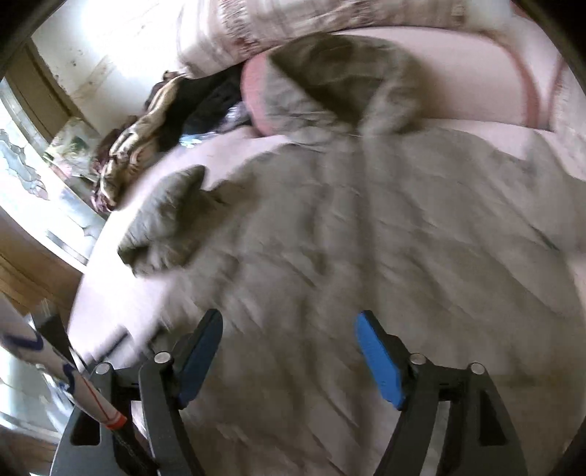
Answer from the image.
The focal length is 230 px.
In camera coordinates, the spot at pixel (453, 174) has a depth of 224 mm.
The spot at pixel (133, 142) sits 517 mm from the camera.
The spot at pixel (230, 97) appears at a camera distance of 500 mm.
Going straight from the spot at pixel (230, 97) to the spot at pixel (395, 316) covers 638 mm.
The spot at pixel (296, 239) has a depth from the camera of 246 mm.
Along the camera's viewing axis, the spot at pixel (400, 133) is 284 mm out.
